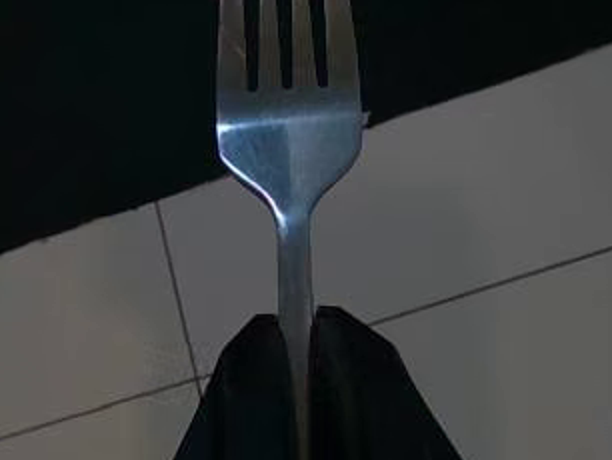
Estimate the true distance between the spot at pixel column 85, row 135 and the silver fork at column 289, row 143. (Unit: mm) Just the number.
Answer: 842
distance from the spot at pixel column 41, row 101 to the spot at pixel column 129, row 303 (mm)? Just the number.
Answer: 305
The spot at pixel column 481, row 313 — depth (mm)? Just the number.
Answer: 758
